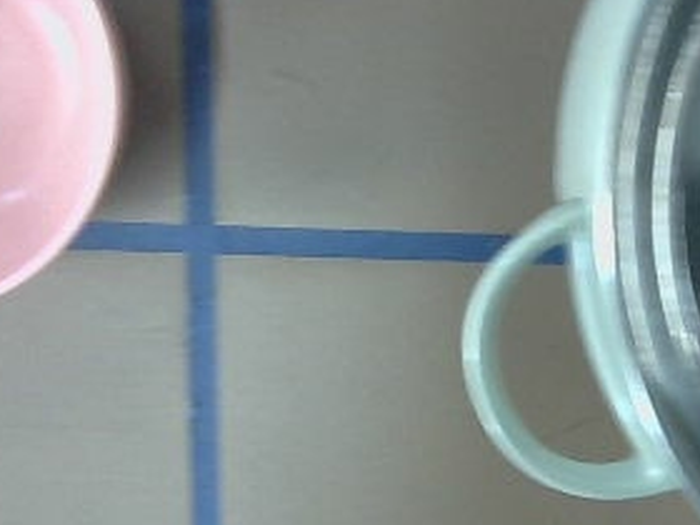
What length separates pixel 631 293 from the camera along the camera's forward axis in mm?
258

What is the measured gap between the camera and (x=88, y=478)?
0.43 meters

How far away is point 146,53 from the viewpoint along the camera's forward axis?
1.298 feet

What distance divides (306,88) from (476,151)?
0.197ft

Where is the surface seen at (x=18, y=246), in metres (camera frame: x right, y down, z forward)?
(-0.099, -0.005, 0.371)

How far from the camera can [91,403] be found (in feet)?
1.39

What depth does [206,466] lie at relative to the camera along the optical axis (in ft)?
1.38

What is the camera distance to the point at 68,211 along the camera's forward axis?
0.35m

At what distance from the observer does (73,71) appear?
383 millimetres

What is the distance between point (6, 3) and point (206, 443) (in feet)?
0.53

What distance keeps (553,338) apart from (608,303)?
0.14m

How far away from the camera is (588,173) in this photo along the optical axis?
0.870 ft

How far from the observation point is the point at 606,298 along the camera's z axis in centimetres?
25.8

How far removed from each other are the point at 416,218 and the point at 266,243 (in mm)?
52

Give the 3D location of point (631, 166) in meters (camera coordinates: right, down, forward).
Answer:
(0.063, -0.022, 0.256)

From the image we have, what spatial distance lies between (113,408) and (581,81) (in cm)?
21.0

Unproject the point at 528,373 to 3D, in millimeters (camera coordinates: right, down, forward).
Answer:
(62, 39, 398)

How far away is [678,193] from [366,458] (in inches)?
7.37
